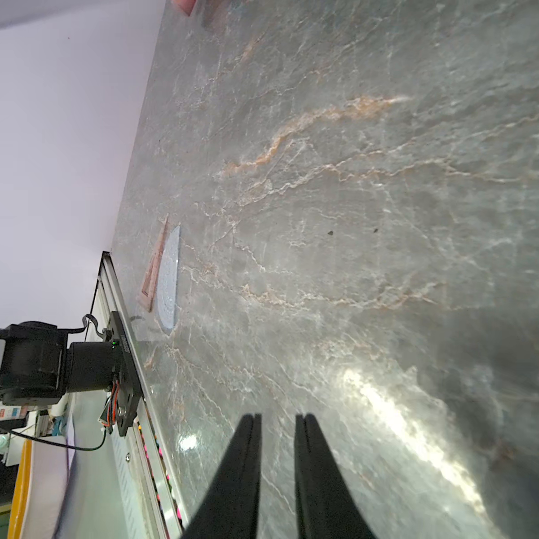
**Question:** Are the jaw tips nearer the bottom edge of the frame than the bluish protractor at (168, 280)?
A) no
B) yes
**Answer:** B)

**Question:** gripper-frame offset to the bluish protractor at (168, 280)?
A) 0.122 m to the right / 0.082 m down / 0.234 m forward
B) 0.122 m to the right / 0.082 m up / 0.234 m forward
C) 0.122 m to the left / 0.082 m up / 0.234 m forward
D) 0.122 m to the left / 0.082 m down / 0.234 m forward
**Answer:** D)

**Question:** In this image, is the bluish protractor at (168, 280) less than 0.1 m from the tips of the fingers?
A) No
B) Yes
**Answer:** A)

